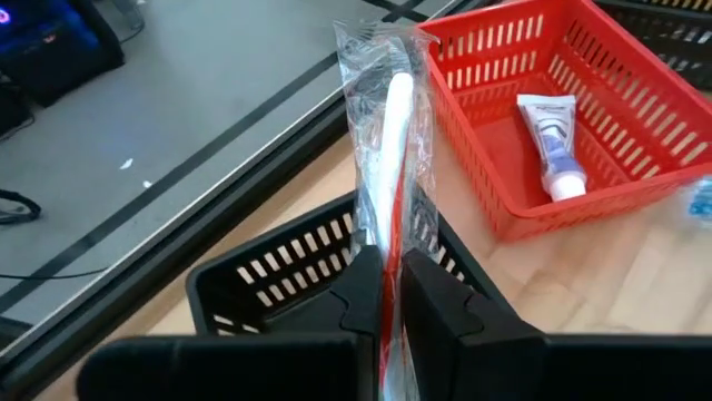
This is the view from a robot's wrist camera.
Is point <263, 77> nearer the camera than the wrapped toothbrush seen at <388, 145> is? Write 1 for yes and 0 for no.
0

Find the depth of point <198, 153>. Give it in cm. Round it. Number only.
140

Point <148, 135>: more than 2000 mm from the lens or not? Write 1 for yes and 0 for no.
0

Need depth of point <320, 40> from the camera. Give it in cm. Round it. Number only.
178

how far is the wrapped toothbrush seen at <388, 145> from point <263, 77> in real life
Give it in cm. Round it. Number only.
169

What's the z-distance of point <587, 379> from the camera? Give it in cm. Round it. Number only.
4

